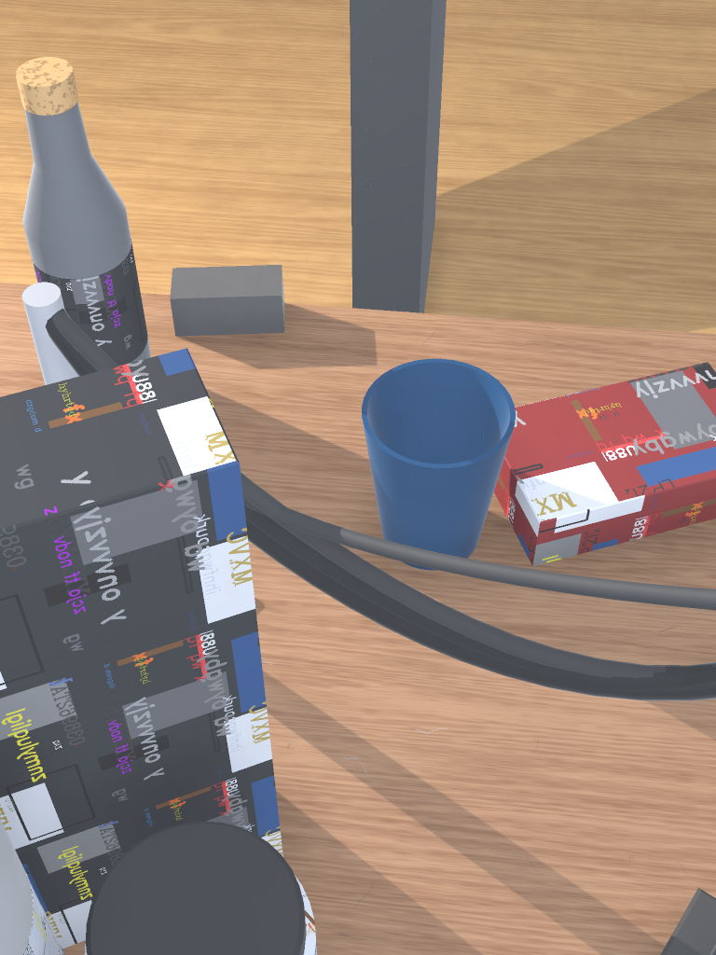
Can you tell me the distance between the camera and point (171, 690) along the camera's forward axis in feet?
1.526

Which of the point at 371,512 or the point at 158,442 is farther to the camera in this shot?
the point at 371,512

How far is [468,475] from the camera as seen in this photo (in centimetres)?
65.5

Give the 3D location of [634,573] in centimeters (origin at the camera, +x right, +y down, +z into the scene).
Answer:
(16.1, 5.6, 72.8)

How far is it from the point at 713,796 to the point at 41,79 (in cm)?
50.9

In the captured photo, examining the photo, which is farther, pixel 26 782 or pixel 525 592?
pixel 525 592

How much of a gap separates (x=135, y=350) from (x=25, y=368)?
102 mm

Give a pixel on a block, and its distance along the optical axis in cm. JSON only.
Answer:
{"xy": [227, 300], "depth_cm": 84.4}

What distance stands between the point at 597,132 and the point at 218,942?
2300mm

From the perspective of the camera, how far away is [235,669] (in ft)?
1.546

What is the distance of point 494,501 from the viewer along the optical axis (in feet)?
2.509

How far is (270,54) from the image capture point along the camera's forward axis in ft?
8.921

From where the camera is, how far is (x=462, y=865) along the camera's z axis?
60.9 cm

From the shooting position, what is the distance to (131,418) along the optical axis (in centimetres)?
40.3

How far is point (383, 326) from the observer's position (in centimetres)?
87.2

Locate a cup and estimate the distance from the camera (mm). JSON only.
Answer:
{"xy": [436, 431], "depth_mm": 730}

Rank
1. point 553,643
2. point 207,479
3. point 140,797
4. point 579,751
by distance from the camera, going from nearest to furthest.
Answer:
1. point 207,479
2. point 140,797
3. point 579,751
4. point 553,643

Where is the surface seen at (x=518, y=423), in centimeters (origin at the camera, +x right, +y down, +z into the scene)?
(9.7, -3.2, 75.2)
